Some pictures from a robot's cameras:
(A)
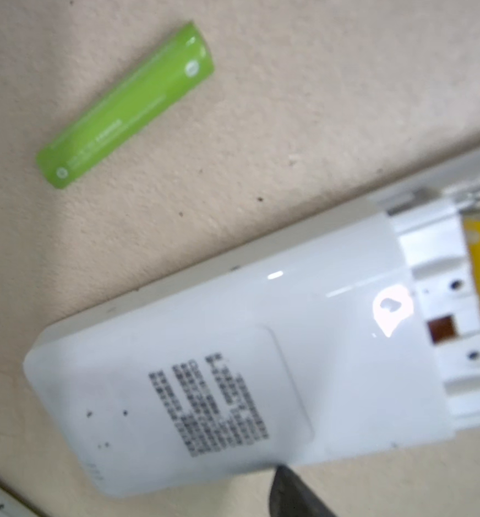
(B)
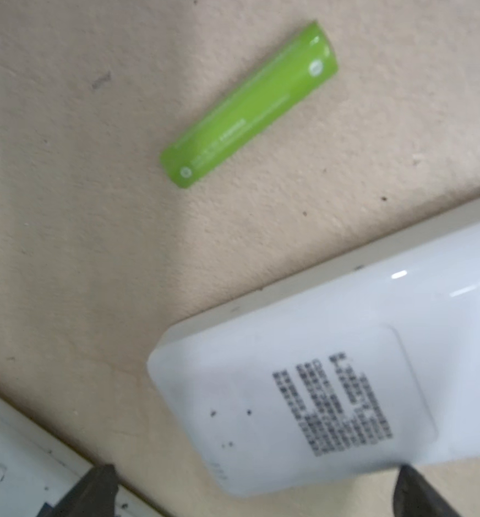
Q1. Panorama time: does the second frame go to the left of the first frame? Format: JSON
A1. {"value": "yes"}

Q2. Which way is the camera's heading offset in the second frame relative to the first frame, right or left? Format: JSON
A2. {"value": "left"}

